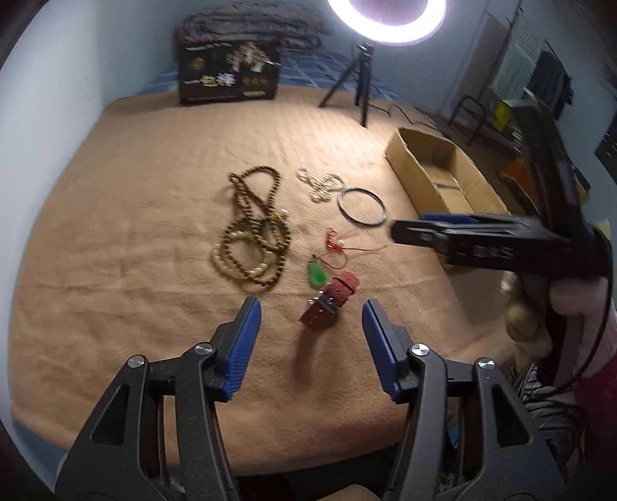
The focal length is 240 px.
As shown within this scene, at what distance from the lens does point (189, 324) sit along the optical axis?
0.624 ft

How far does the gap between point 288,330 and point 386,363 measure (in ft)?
0.463

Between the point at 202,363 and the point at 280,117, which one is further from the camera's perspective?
the point at 280,117

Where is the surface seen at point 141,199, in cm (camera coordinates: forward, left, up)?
(25.5, 22.4, 5.9)

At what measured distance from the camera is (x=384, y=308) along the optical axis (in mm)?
237

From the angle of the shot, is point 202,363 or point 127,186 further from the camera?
point 127,186

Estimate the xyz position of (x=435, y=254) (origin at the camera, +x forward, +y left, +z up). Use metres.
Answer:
(0.294, -0.173, -0.016)

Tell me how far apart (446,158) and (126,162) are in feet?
2.011

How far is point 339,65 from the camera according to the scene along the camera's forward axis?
96.1cm

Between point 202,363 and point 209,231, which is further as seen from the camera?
point 209,231

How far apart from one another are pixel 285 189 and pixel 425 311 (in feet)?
0.762

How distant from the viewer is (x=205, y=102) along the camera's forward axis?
1.422 feet

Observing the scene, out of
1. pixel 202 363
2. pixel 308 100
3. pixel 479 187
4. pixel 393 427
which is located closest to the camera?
pixel 202 363

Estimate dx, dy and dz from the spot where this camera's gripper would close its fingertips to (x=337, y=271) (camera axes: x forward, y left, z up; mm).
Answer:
(121, -30, 5)

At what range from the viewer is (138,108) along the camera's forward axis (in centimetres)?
39.4

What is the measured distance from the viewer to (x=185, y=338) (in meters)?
0.182

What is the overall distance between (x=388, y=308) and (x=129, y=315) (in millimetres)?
269

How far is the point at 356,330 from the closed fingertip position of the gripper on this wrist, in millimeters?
111

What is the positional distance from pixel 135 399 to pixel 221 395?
0.030 m

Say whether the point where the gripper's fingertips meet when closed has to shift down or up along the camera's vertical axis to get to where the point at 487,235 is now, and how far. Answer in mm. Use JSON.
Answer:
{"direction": "up", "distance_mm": 39}

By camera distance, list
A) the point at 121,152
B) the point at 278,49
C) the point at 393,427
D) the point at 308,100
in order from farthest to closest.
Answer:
the point at 308,100 → the point at 278,49 → the point at 121,152 → the point at 393,427

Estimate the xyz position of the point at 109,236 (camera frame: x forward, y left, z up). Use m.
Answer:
(0.215, 0.246, 0.008)

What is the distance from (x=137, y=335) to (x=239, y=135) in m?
0.344

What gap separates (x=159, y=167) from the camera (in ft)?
0.965

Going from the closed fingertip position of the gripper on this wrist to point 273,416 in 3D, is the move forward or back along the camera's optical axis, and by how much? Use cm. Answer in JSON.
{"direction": "forward", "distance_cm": 2.9}

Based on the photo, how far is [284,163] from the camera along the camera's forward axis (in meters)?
0.342

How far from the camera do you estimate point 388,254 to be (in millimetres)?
277
